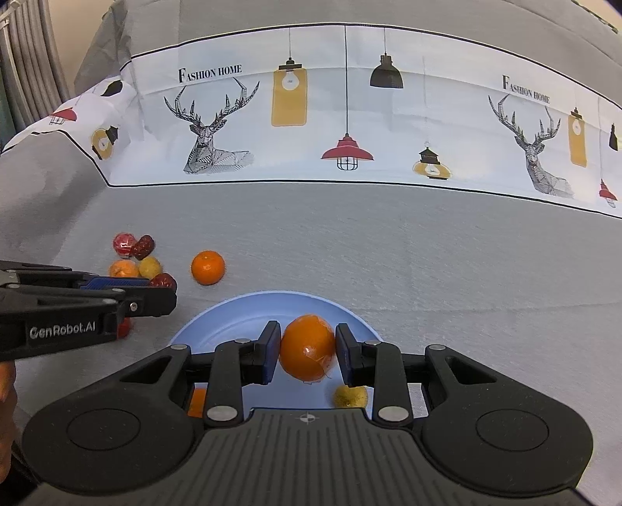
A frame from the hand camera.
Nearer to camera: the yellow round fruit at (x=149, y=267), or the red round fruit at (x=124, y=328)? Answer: the red round fruit
